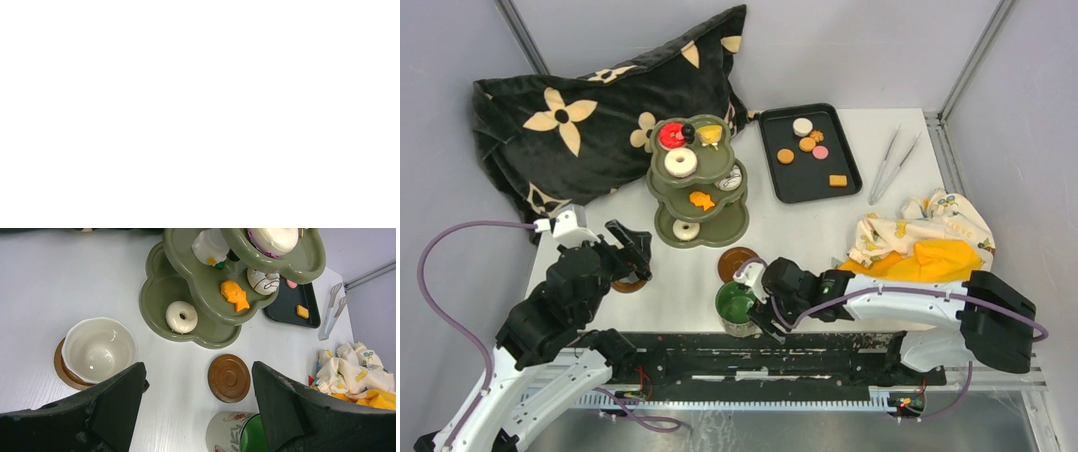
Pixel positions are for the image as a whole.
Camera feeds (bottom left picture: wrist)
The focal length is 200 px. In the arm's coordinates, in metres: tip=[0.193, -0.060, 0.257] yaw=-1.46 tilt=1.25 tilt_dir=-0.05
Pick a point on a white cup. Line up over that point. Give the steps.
White cup: at (98, 348)
Where the gripper would land: (137, 391)
Offset right in the image ≈ -0.074 m
Offset up in the image ≈ 0.067 m
Image right, in the arm's axes = (cos(yaw), sin(yaw)) = (cos(-1.46), sin(-1.46)) = (0.111, -0.994)
Image up, in the arm's axes = (-sin(yaw), cos(yaw)) = (0.994, 0.111)
Move = offset right · image right + offset up · image up = -0.074 · (0.111, -0.994) + 0.067 · (0.994, 0.111) = (0.058, 0.081) m
Target = tip + move = (0.193, -0.060) + (0.058, 0.081) = (0.251, 0.021) m
Distance to move = √(0.058² + 0.081²) = 0.100 m
Lined up before the move (within 0.02 m)? 0.100 ≥ 0.02, so no
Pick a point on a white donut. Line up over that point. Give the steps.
White donut: at (181, 317)
Where the gripper would land: (137, 391)
Offset right in the image ≈ 0.072 m
Offset up in the image ≈ 0.154 m
Image right, in the arm's axes = (cos(yaw), sin(yaw)) = (cos(-1.46), sin(-1.46)) = (0.111, -0.994)
Image up, in the arm's axes = (-sin(yaw), cos(yaw)) = (0.994, 0.111)
Move = offset right · image right + offset up · image up = 0.072 · (0.111, -0.994) + 0.154 · (0.994, 0.111) = (0.161, -0.054) m
Target = tip + move = (0.193, -0.060) + (0.161, -0.054) = (0.354, -0.114) m
Distance to move = √(0.161² + (-0.054)²) = 0.170 m
Lined up before the move (within 0.02 m)? 0.170 ≥ 0.02, so no
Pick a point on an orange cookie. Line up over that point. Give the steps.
Orange cookie: at (234, 295)
Where the gripper would land: (137, 391)
Offset right in the image ≈ 0.119 m
Offset up in the image ≈ 0.151 m
Image right, in the arm's axes = (cos(yaw), sin(yaw)) = (cos(-1.46), sin(-1.46)) = (0.111, -0.994)
Image up, in the arm's axes = (-sin(yaw), cos(yaw)) = (0.994, 0.111)
Move = offset right · image right + offset up · image up = 0.119 · (0.111, -0.994) + 0.151 · (0.994, 0.111) = (0.163, -0.102) m
Target = tip + move = (0.193, -0.060) + (0.163, -0.102) = (0.356, -0.162) m
Distance to move = √(0.163² + (-0.102)²) = 0.192 m
Lined up before the move (within 0.02 m)? 0.192 ≥ 0.02, so no
